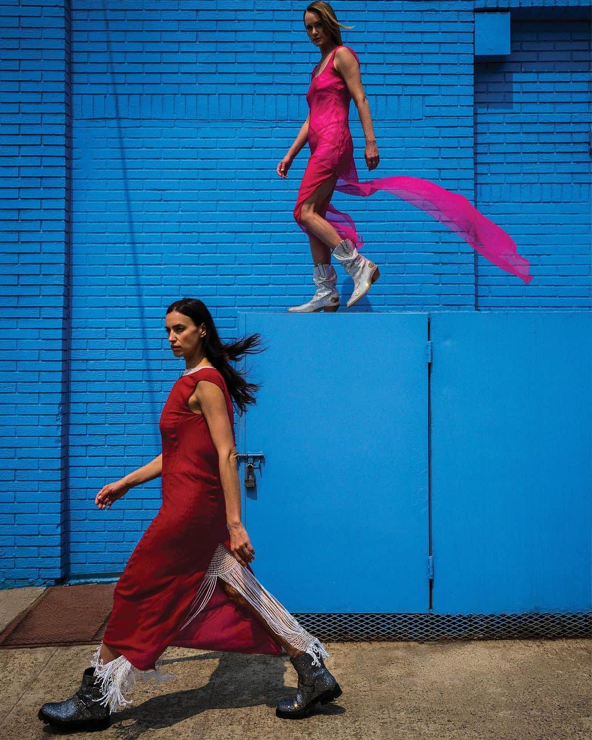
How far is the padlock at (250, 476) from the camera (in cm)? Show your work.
Endpoints: (248, 462), (251, 489)
Actual span ~ 16.0 cm
Apparent span = sqrt((251 - 248)**2 + (489 - 462)**2) = 27 px
Focal length ~ 700 px
Distance from the camera = focal length * actual span / apparent span = 700 * 16.0 / 27 = 414.8 cm
